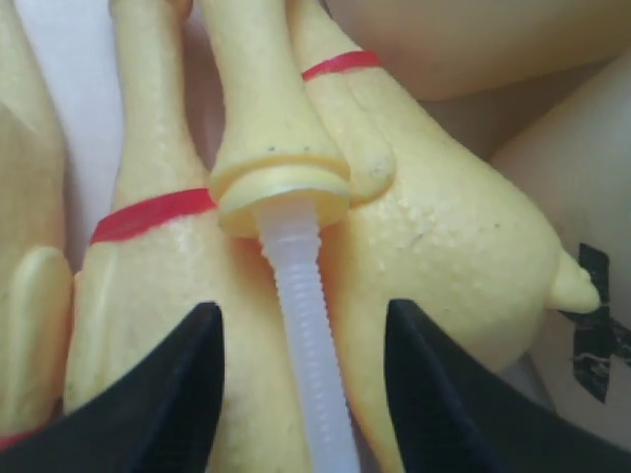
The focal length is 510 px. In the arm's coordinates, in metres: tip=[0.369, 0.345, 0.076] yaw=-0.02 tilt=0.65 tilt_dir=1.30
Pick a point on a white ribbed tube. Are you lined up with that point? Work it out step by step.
White ribbed tube: at (287, 221)
Going straight down, the gripper lands at: (303, 344)
Gap right in the image ≈ -0.005 m
Gap up in the image ≈ 0.031 m
Image right, in the arm's axes = (cos(yaw), sin(yaw)) = (cos(-0.02), sin(-0.02)) = (1.000, -0.020)
Image up, in the arm's axes = (-sin(yaw), cos(yaw)) = (0.020, 1.000)
Move = gap right × image right + gap up × image up = -0.005 × (1.000, -0.020) + 0.031 × (0.020, 1.000) = (-0.004, 0.031) m
Goal = tip + move = (0.369, 0.345) + (-0.004, 0.031) = (0.365, 0.376) m
Distance to move = √((-0.004)² + 0.031²) = 0.031 m
Lined up (within 0.02 m)? 0.031 ≥ 0.02, so no
